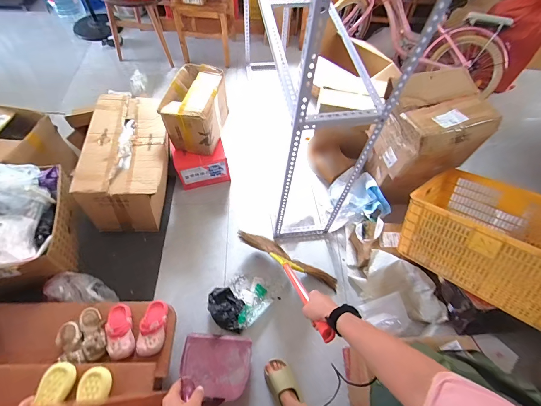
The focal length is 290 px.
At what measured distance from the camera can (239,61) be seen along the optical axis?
2434 millimetres

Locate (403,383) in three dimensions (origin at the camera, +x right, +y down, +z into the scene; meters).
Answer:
(0.188, 0.255, 0.398)

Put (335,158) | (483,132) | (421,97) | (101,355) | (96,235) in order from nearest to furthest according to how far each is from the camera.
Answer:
1. (101,355)
2. (483,132)
3. (421,97)
4. (96,235)
5. (335,158)

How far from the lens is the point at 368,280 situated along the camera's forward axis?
137.6 cm

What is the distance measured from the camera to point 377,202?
5.310 feet

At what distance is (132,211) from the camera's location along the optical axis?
4.568 feet

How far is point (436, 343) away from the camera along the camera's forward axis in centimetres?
106.9

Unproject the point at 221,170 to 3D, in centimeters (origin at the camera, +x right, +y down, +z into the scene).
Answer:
(-28.3, -18.7, 169.7)

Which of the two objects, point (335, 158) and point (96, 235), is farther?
point (335, 158)

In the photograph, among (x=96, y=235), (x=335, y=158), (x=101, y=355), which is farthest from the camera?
(x=335, y=158)

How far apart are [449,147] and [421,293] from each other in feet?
2.183

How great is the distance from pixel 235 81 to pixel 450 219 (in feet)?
6.000

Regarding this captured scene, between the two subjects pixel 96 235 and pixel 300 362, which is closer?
pixel 300 362

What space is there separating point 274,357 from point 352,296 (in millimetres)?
475

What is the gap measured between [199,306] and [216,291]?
13.0 centimetres

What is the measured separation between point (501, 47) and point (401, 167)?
157.2 centimetres

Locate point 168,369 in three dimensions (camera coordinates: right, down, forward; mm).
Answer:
(-394, 649, 1117)

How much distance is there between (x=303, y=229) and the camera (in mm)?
1610

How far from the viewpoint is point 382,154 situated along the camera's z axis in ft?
4.815

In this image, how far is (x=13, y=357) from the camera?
1.181 meters

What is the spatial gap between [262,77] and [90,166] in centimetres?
142.5

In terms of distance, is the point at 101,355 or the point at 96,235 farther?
the point at 96,235

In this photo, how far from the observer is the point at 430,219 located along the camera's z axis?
1.171 metres
